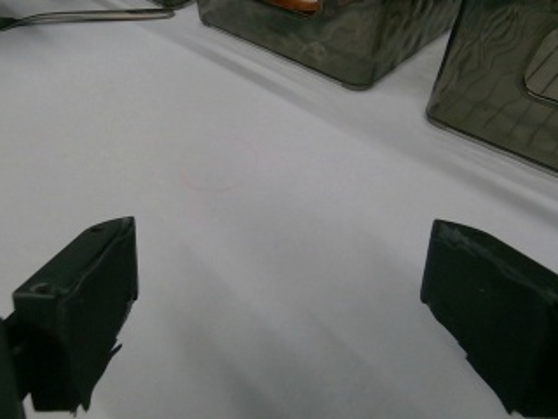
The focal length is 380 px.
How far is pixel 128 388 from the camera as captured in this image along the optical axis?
0.117 metres

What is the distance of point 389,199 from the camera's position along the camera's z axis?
0.166 metres

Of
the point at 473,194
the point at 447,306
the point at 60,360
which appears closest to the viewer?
the point at 60,360

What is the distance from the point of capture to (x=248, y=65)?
24.0cm

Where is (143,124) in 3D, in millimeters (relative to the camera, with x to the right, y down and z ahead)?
(-75, -47, 203)

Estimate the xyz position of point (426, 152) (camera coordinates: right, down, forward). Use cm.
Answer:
(6.8, -2.7, 18.5)

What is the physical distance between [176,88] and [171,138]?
0.048 metres

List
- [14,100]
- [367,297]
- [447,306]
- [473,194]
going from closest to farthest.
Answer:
[447,306] < [367,297] < [473,194] < [14,100]

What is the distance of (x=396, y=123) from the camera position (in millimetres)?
200

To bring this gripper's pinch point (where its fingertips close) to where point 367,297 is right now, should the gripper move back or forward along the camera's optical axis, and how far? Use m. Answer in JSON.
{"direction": "forward", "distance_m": 0.025}

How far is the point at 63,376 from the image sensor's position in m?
0.060

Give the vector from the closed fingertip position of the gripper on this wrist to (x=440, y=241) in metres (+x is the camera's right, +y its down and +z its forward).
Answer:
(0.040, 0.001, -0.020)

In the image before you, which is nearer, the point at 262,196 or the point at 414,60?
the point at 262,196

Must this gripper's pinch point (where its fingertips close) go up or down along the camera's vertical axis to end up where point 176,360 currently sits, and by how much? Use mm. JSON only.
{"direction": "down", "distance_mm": 43}

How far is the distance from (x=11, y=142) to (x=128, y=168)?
0.253 ft

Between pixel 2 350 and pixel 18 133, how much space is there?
0.644 feet

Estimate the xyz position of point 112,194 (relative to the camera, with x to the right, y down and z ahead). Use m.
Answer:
(-0.078, -0.007, 0.171)

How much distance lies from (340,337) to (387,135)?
0.108 meters

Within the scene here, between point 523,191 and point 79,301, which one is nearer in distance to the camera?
point 79,301

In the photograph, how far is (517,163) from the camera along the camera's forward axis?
0.180 metres

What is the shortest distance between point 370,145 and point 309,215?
0.174 feet

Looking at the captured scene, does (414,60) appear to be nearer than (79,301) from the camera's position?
No

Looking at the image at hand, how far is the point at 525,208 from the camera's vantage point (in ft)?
0.532

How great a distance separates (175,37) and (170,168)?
137 millimetres

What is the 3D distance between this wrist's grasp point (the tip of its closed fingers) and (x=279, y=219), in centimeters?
4.8

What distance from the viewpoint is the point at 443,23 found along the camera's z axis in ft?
0.825

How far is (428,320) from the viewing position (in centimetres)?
13.2
